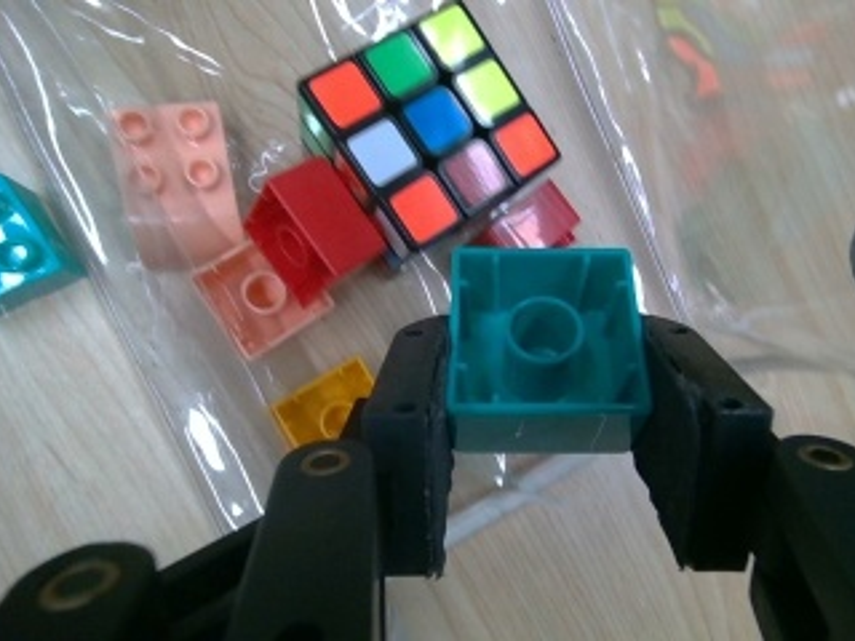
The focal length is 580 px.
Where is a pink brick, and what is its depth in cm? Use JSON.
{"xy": [169, 145], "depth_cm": 17.6}
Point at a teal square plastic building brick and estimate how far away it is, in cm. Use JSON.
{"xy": [546, 380], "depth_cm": 9.2}
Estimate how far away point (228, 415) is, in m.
0.20
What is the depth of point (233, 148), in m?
0.20
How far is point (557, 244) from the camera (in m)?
0.20
